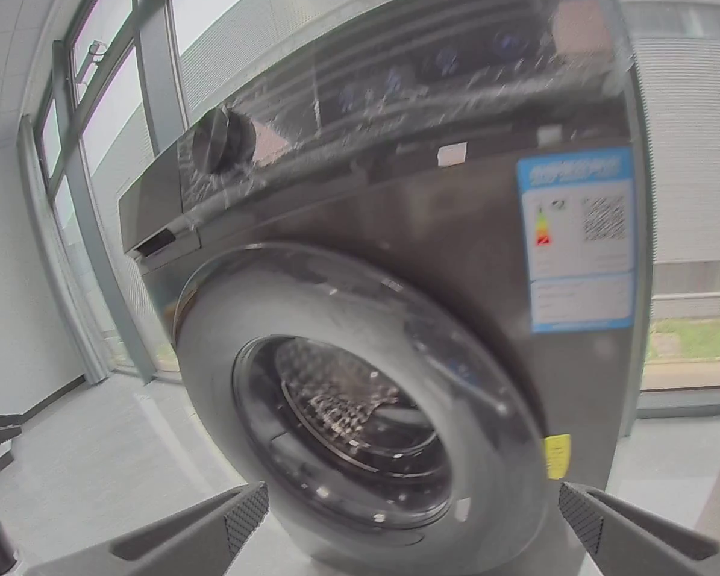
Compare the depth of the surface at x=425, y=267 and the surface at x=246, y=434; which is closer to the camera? the surface at x=425, y=267
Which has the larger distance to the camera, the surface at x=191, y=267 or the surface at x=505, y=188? the surface at x=191, y=267
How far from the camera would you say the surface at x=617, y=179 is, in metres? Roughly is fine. about 0.14 m
